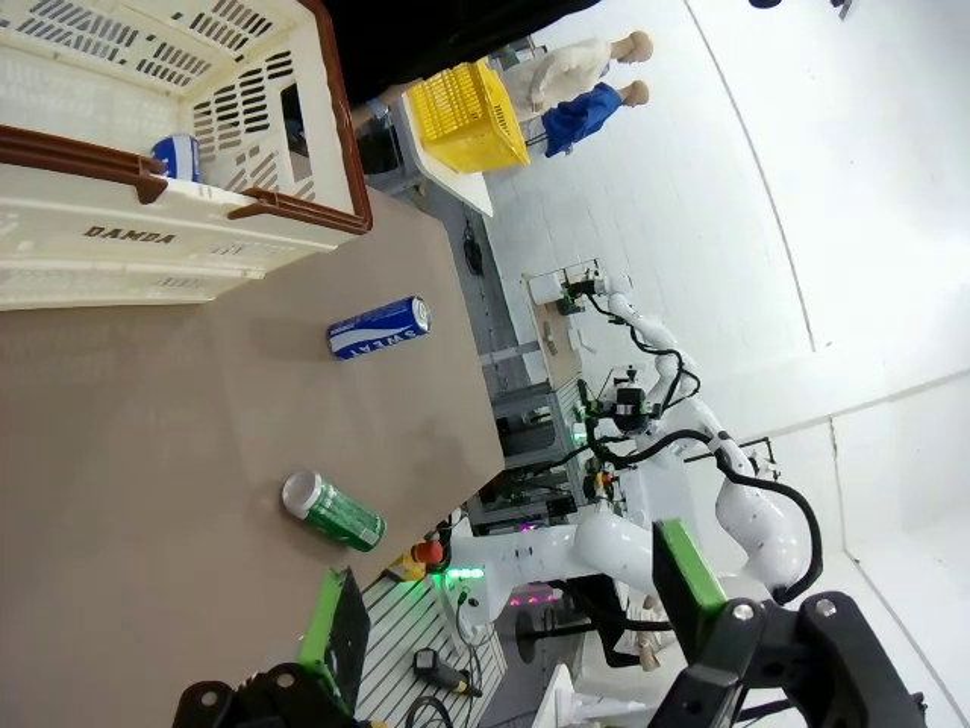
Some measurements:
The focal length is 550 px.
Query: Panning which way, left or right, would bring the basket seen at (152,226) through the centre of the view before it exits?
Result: Left
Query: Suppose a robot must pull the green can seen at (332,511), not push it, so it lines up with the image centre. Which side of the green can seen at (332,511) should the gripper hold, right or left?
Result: Right
